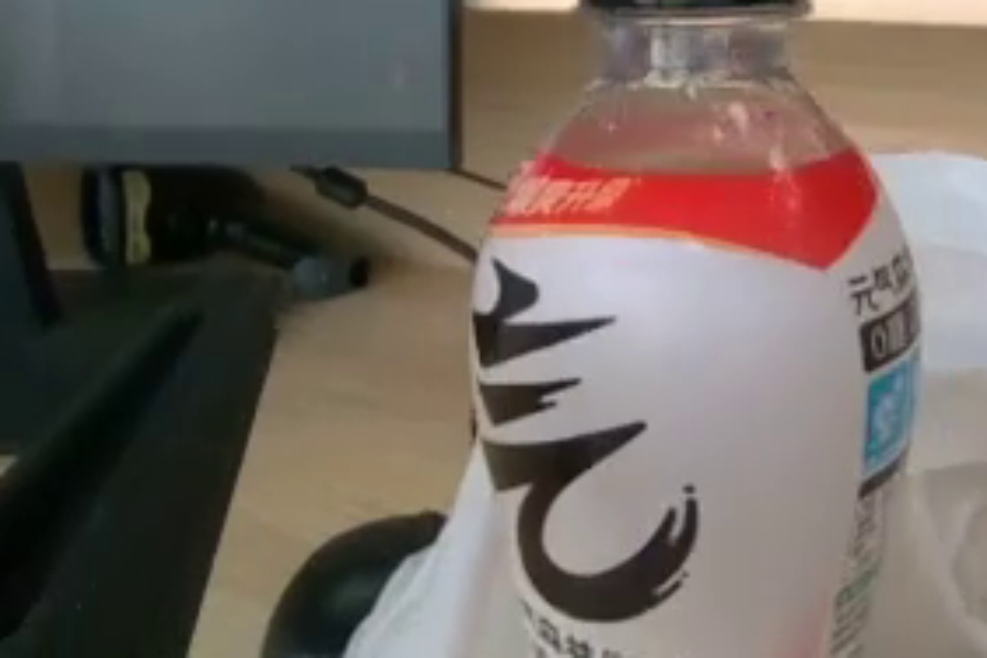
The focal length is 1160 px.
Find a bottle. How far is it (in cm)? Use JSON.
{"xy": [698, 302], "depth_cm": 13.5}
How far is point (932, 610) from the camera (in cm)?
33.0
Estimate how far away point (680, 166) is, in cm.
13.9
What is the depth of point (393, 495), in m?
0.42
